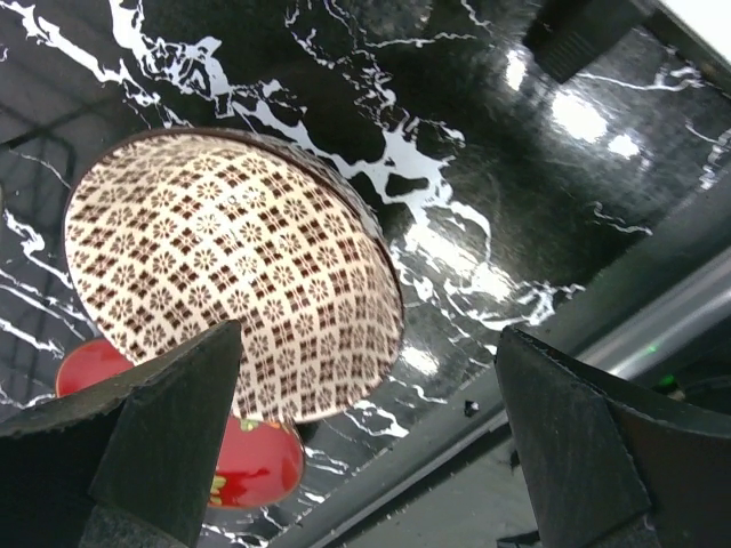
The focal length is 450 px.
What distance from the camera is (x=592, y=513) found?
85mm

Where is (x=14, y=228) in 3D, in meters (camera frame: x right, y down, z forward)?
(-0.185, -0.026, 0.229)

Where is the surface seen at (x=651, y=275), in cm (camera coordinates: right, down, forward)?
(12.3, -0.1, 19.4)

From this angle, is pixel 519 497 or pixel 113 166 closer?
pixel 113 166

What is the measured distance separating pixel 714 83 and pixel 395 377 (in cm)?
18.0

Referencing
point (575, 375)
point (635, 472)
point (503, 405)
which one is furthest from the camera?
point (503, 405)

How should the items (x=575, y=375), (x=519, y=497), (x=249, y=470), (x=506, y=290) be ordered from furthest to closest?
(x=249, y=470)
(x=519, y=497)
(x=506, y=290)
(x=575, y=375)

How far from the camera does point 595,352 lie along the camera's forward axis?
8.68 inches

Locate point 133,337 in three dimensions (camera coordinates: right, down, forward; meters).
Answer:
(-0.091, 0.022, 0.171)

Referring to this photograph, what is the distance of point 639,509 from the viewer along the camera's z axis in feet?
0.230

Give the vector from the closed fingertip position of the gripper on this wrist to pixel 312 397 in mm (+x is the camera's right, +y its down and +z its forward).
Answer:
(-21, 28, 28)

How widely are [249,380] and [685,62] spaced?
0.629 feet

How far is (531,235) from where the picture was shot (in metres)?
0.183

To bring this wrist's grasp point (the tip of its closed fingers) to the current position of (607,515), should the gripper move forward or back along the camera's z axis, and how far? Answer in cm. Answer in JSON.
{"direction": "back", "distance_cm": 7.0}

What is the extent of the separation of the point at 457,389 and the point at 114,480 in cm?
18.7

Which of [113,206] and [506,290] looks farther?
[506,290]

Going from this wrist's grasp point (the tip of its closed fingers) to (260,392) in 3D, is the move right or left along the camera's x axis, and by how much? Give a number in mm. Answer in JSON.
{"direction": "left", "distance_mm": 43}

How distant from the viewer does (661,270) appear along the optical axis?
7.56 inches

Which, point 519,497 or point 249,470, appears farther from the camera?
point 249,470

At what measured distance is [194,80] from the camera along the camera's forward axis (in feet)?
0.562

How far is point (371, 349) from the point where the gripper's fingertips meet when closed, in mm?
15

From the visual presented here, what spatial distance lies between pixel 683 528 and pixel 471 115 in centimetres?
13.7

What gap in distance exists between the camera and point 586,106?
0.153 meters

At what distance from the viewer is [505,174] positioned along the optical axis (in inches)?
6.73

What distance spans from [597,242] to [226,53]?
161 mm

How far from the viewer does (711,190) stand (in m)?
0.164

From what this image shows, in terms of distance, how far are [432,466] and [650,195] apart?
206 millimetres
